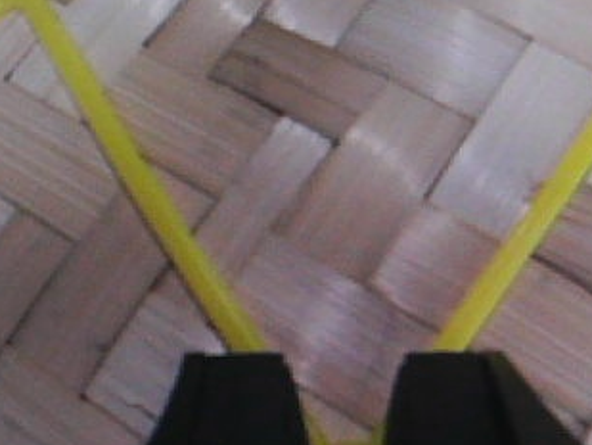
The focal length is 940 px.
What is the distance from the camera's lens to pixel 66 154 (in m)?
0.153

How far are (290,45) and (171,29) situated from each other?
0.067 feet

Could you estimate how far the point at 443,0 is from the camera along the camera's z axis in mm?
158

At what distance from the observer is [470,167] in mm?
148

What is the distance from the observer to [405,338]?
0.140 m

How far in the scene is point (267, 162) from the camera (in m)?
0.149

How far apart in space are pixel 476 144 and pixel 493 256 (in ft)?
0.061

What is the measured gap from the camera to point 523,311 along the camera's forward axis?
0.462 feet

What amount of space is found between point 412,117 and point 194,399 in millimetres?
65

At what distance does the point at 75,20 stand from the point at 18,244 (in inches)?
1.56

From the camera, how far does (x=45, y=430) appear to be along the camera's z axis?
143 mm

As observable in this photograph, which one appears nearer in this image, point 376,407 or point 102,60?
point 376,407

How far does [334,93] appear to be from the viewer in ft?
0.500

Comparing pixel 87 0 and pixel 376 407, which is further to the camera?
pixel 87 0

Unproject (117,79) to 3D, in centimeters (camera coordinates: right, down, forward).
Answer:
(-2.9, -2.4, 15.6)

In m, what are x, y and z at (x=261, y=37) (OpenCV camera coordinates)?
(-0.006, -0.031, 0.157)

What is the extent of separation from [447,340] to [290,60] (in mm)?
52

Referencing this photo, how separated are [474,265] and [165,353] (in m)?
0.048

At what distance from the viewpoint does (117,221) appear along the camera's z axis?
14.8 cm

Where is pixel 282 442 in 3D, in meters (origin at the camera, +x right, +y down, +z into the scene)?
(-0.001, 0.022, 0.098)
